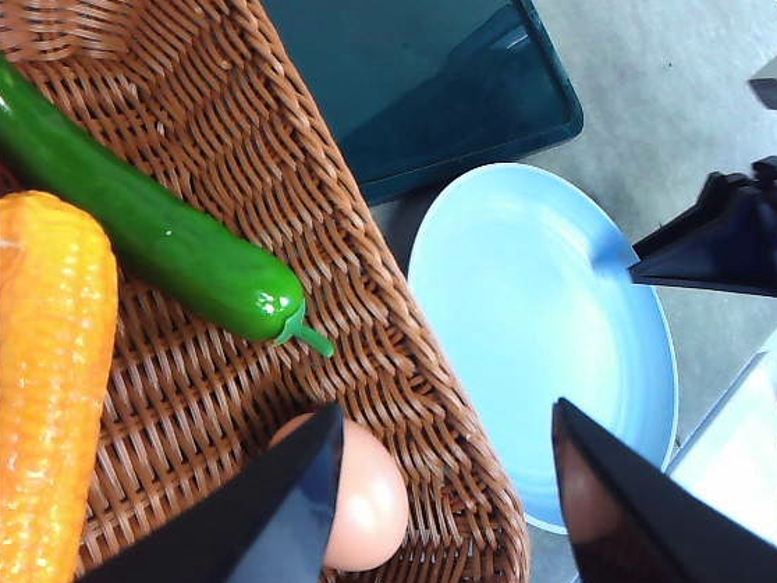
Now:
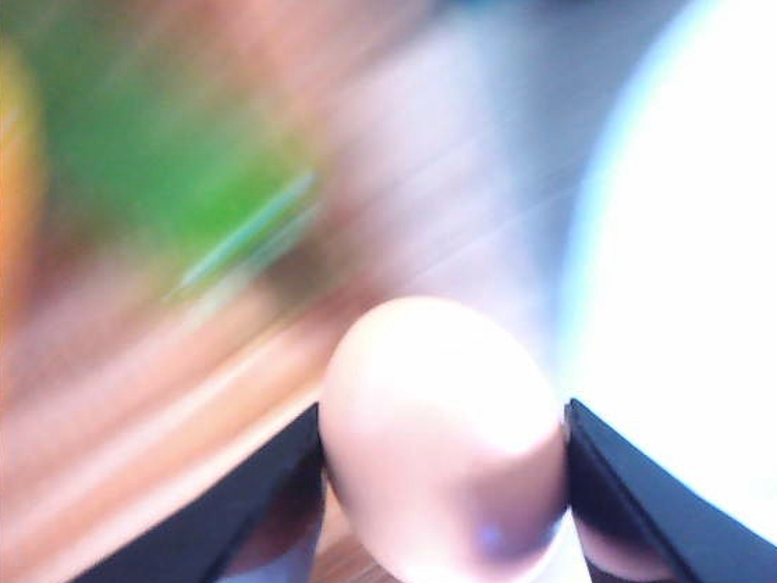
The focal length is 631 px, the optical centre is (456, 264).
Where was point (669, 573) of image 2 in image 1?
on the gripper
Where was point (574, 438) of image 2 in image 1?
on the gripper
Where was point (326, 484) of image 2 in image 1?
on the gripper
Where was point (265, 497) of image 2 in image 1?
on the gripper
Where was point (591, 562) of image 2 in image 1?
on the gripper
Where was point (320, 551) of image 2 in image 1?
on the gripper
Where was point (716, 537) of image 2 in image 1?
on the gripper
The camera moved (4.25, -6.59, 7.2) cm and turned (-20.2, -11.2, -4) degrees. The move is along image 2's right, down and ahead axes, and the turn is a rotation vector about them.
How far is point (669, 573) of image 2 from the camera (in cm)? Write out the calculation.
In image 1: it moves with the camera, so can't triangulate
Depth ≈ 7.0 cm
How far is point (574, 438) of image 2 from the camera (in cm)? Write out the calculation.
In image 1: it moves with the camera, so can't triangulate
Depth ≈ 10.3 cm
